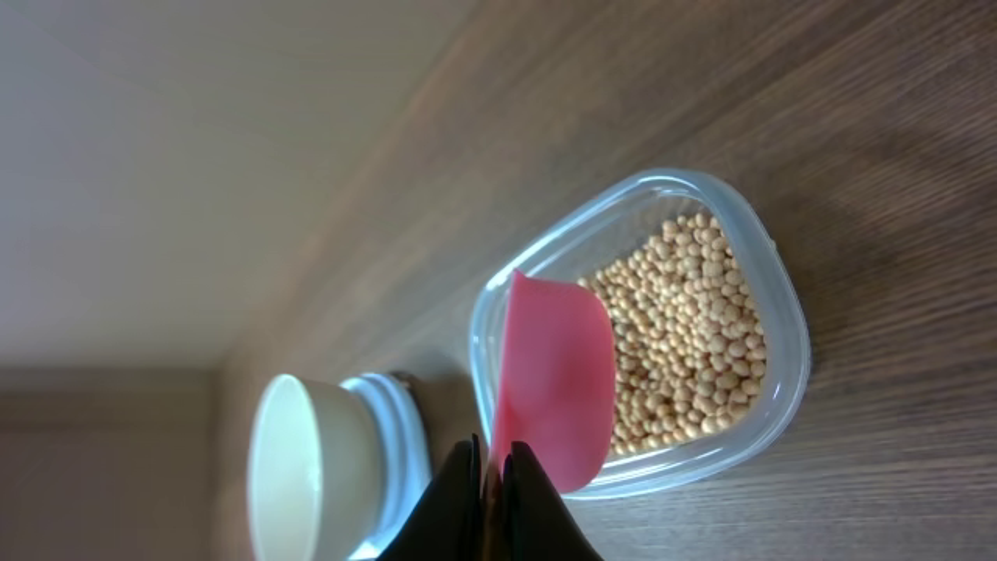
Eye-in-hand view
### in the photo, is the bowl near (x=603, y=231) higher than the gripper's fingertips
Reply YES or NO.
YES.

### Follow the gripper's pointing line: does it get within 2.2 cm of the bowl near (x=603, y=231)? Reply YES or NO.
NO.

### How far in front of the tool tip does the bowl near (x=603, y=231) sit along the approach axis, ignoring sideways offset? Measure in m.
~0.152 m.

